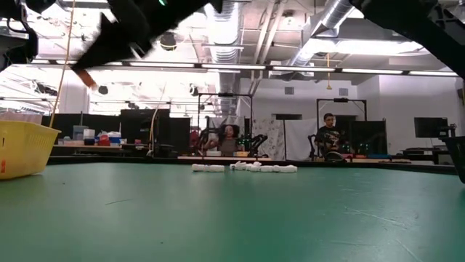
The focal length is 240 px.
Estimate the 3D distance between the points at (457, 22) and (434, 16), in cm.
3.6
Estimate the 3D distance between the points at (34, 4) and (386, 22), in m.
0.627
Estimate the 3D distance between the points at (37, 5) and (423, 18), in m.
0.659
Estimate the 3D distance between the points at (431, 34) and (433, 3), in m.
0.044
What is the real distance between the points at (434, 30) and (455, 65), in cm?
7.0
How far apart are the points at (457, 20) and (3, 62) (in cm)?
82.3
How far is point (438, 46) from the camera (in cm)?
36.7
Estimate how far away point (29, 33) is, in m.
0.564
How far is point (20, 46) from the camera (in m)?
0.542
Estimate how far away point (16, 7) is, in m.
0.537
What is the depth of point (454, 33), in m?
0.345
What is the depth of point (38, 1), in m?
0.440
